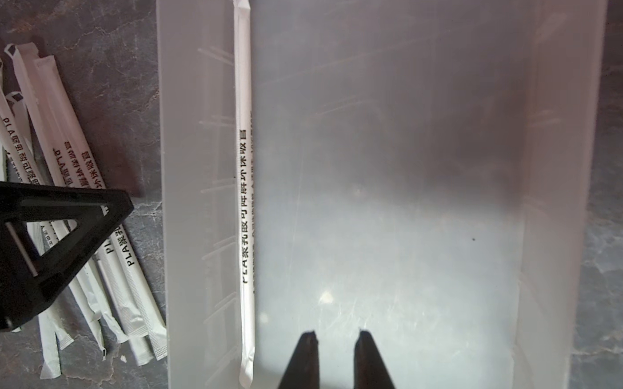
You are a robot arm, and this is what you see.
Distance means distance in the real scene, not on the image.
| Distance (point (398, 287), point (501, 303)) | 2.0 in |
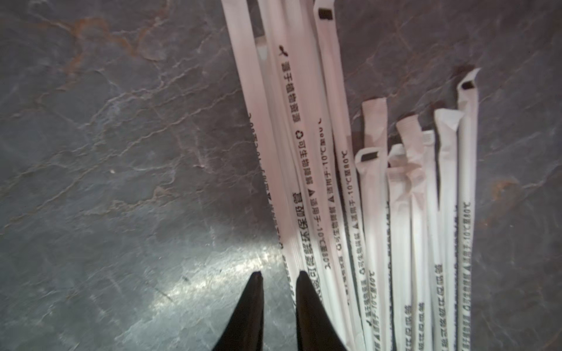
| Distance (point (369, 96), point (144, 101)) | 4.9 in |
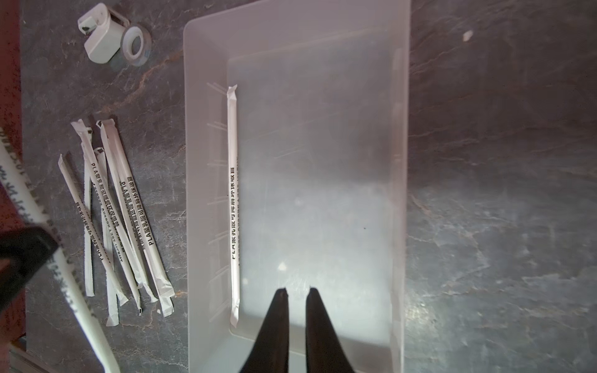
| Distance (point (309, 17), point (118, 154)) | 11.6 in |
